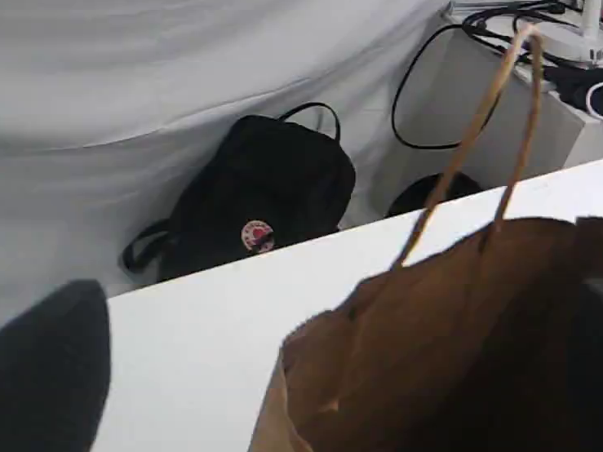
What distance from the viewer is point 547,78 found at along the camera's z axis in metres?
1.303

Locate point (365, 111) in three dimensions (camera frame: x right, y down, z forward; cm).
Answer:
(13.9, -25.0, 158.4)

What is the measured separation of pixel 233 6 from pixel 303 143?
1.057 feet

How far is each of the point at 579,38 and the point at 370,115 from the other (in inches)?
18.10

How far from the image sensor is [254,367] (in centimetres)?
55.3

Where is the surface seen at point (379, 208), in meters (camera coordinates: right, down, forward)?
(0.185, -0.042, 1.751)

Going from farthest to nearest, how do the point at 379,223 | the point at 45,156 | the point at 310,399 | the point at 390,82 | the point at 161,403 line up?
the point at 390,82, the point at 45,156, the point at 379,223, the point at 161,403, the point at 310,399

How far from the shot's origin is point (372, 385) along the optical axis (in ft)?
0.988

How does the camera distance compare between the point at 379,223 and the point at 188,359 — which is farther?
the point at 379,223

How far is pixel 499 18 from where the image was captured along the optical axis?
1468mm

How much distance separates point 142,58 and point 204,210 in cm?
31.9

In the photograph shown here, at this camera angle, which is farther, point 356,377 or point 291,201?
point 291,201

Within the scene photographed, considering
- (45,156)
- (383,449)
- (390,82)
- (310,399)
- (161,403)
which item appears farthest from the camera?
(390,82)

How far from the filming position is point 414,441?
0.354m

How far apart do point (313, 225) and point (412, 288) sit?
1.125 metres

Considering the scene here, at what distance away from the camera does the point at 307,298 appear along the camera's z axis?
613mm

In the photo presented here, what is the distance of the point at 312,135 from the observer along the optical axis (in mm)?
1419

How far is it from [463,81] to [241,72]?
0.461 metres

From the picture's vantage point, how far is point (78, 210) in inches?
52.54

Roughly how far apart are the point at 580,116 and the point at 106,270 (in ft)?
3.061

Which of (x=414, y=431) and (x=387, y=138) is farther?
(x=387, y=138)

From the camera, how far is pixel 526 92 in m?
1.309

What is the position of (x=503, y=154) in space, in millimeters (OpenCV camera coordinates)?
(390, -137, 1397)
